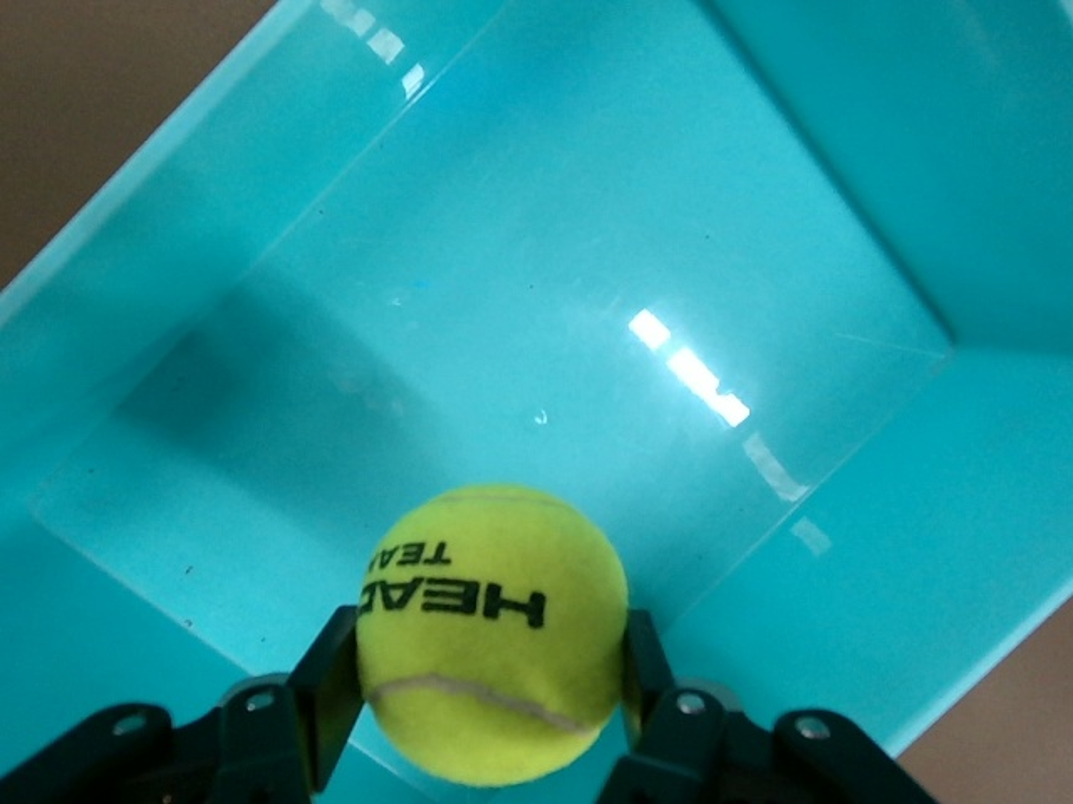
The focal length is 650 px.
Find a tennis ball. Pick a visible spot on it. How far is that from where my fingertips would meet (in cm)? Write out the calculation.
Where the fingertips would meet: pixel (497, 640), depth ≈ 16.4 cm
Tennis ball: pixel (493, 607), depth ≈ 12.3 cm
Ahead = object depth - fingertip depth = 12.3 - 16.4 = -4.1 cm
Right of the fingertips ≈ 0.2 cm
Down from the fingertips ≈ -2.1 cm
Total distance = sqrt(ahead^2 + right^2 + down^2) = sqrt((-4.1)^2 + 0.2^2 + (-2.1)^2) = 4.6 cm
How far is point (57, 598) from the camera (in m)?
0.21
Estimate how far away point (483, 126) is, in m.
0.22
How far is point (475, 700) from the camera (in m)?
0.12
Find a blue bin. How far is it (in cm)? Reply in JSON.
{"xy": [710, 272], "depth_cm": 24.7}
